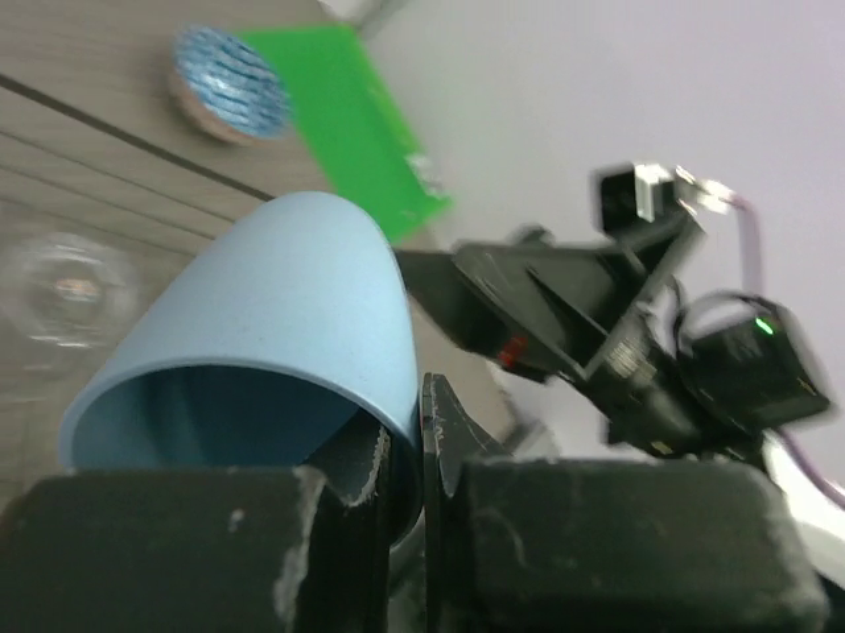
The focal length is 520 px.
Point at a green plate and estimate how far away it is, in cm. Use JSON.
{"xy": [353, 128], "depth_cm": 70.3}
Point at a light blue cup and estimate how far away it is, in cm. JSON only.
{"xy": [280, 335], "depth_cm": 9.3}
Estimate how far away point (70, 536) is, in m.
0.032
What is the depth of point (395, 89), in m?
0.886
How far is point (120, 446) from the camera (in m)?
0.117
